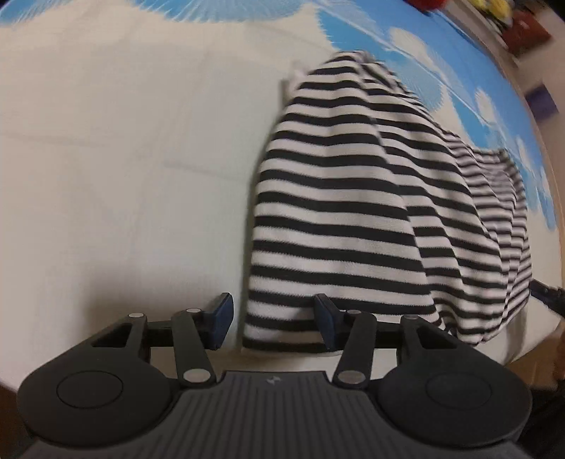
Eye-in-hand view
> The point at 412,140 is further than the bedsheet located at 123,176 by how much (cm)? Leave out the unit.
4.2
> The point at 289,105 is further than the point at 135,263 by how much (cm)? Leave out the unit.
3.1
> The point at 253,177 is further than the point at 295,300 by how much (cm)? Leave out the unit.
4.1
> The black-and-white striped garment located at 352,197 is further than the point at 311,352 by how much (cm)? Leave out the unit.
2.5
